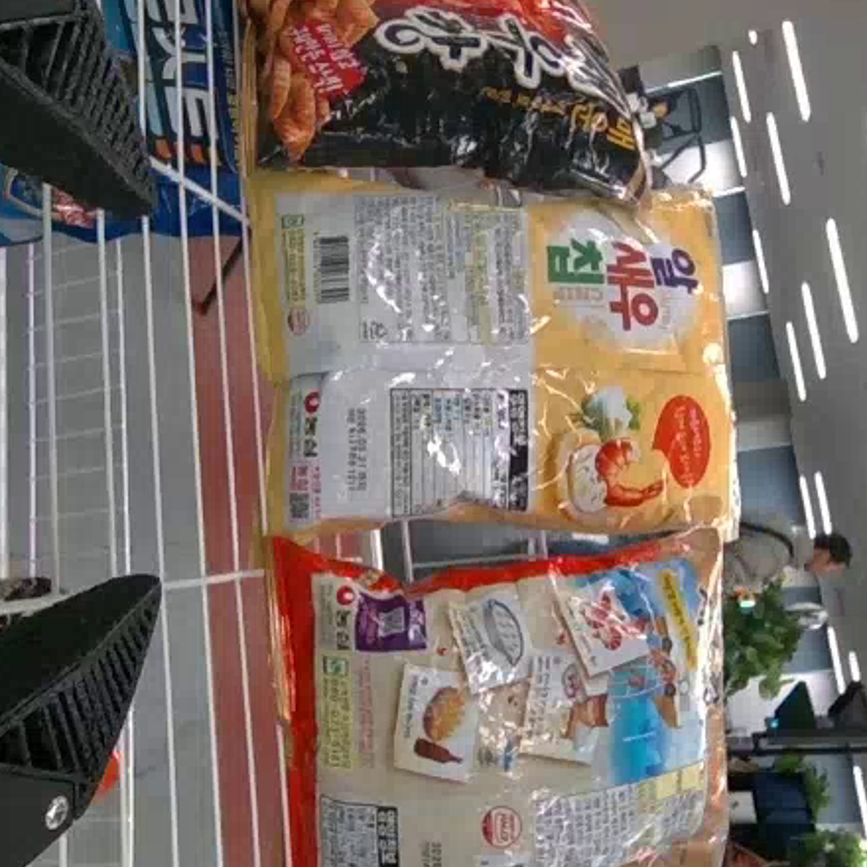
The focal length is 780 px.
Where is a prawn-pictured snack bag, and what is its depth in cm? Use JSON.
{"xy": [558, 769], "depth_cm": 30.0}
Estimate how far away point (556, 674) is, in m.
0.308
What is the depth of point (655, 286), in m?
0.377
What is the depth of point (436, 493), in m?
0.340
